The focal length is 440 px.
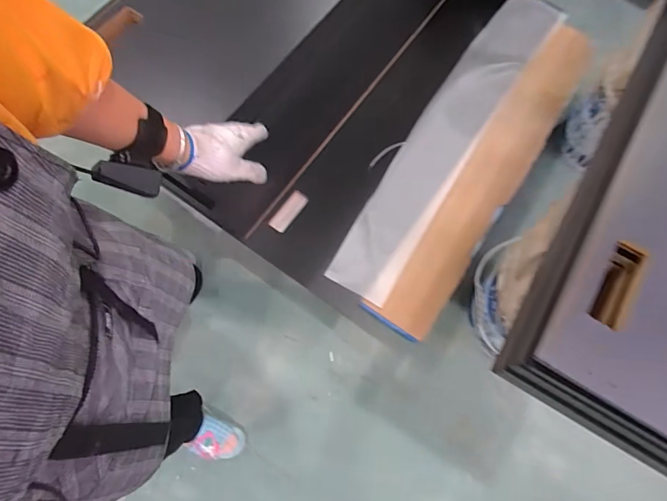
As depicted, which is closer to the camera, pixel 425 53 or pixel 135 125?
pixel 135 125

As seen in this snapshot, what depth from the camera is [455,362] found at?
130.0cm

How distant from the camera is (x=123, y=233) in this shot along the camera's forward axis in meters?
0.619

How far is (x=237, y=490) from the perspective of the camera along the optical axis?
119.1cm

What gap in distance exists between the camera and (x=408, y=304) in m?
1.195

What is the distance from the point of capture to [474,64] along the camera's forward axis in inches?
55.95

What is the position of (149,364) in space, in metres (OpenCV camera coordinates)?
(-0.259, 0.160, 0.622)

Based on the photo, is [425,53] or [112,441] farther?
[425,53]

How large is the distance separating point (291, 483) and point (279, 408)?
19.4 cm

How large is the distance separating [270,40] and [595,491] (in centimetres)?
148.3

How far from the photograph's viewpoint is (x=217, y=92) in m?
1.230

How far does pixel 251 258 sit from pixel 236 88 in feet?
1.611

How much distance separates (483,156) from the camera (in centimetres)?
137.2

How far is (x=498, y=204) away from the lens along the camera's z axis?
1327 millimetres

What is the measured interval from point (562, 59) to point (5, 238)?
160.1 centimetres

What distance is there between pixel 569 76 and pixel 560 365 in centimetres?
118.4

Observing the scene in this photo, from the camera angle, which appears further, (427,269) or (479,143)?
(479,143)

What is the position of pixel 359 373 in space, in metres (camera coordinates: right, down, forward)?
(0.075, 0.358, 1.295)

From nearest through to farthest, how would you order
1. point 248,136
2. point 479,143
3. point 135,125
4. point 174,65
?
1. point 135,125
2. point 248,136
3. point 174,65
4. point 479,143

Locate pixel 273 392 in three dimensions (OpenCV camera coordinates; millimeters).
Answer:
(-169, 401, 1250)

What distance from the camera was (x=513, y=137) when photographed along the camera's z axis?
1.372 meters

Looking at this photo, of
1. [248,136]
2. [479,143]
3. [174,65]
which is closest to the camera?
[248,136]

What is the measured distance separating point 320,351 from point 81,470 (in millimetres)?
854
